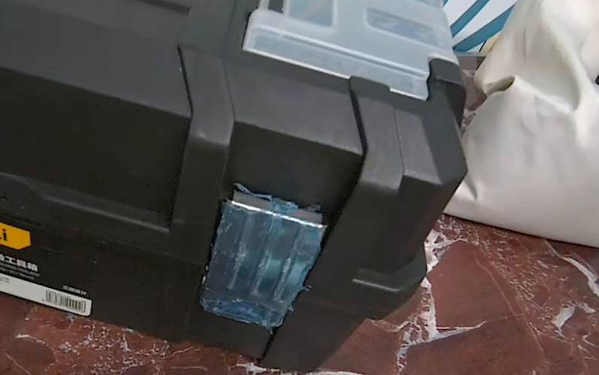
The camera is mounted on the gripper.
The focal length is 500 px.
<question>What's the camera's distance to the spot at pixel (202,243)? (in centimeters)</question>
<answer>It's about 23.1 cm away.</answer>
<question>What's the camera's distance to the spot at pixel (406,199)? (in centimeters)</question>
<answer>It's about 22.5 cm away.</answer>
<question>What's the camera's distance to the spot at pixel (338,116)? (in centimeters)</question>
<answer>It's about 21.6 cm away.</answer>
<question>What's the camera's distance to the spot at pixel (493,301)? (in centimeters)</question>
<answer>It's about 43.4 cm away.</answer>
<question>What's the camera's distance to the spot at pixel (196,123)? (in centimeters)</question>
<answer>It's about 20.0 cm away.</answer>
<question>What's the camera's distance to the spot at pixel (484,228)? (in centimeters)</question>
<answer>It's about 49.5 cm away.</answer>
